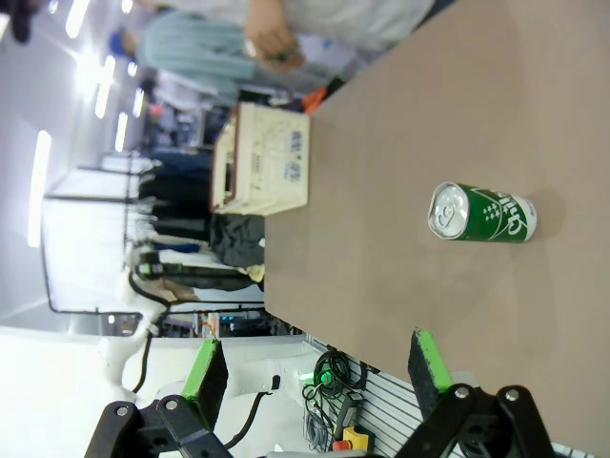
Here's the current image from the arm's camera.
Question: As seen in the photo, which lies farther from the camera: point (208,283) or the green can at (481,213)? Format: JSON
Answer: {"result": "point (208,283)"}

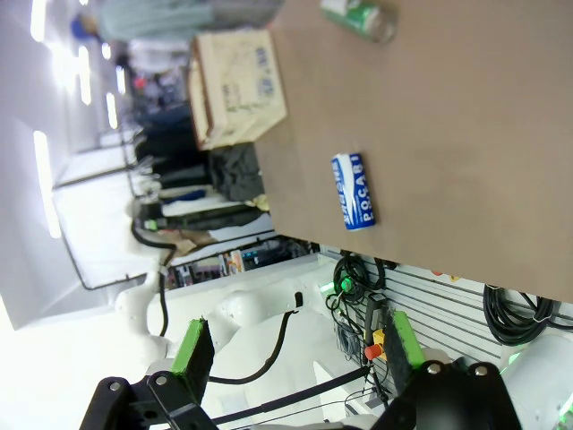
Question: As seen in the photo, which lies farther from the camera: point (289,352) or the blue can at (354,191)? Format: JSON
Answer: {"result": "point (289,352)"}

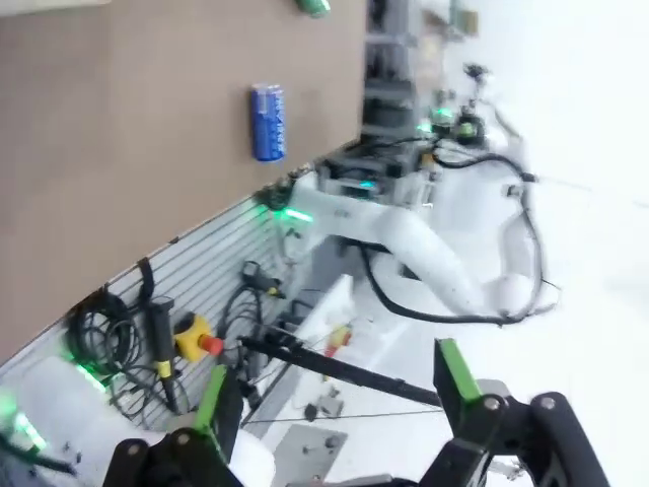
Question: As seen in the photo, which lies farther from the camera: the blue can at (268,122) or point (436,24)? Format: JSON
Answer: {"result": "point (436,24)"}

